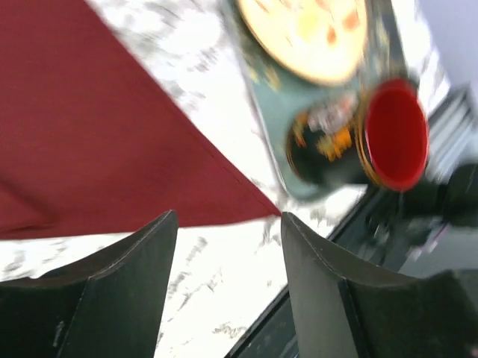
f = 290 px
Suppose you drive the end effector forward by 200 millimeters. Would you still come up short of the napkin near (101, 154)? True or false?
False.
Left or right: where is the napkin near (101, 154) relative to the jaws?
It's left for the napkin near (101, 154).
